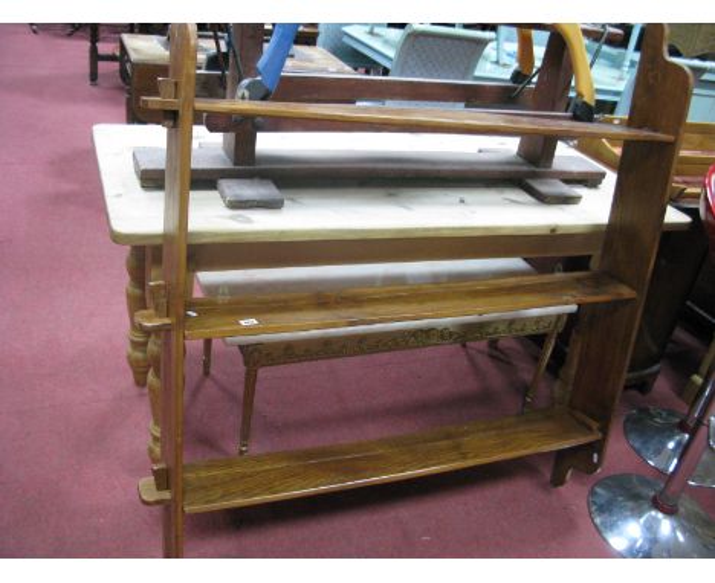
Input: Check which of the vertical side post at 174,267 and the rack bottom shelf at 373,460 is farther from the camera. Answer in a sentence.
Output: Of the vertical side post at 174,267 and the rack bottom shelf at 373,460, the one farther from the camera is the rack bottom shelf.
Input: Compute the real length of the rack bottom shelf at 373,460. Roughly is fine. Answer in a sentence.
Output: The physical length of the rack bottom shelf at 373,460 comes to roughly 1.0 m.
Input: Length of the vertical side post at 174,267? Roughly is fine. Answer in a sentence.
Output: A ruler laid along the vertical side post at 174,267 would read about 1.0 m.
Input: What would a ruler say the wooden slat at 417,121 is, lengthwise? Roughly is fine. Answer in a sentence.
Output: At its longest, the wooden slat at 417,121 measures roughly 1.0 m.
